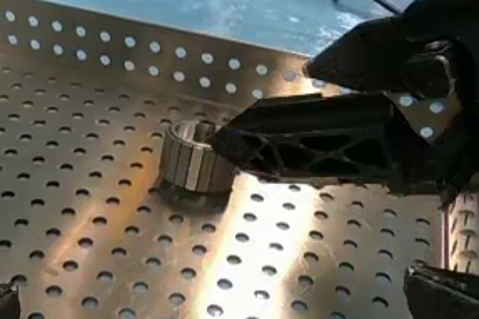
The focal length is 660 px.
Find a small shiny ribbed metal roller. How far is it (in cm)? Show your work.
Pixel: (192, 166)
Edges: (197, 121), (197, 191)
Size in the image = 191 - 121 = 70 px
Real size ≈ 3.3 cm
Distance = focal length × real size / size in the image = 660 × 3.3 / 70 = 31.1 cm
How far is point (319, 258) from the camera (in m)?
0.27
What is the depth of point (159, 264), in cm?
26.8
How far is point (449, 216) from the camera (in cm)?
29.5
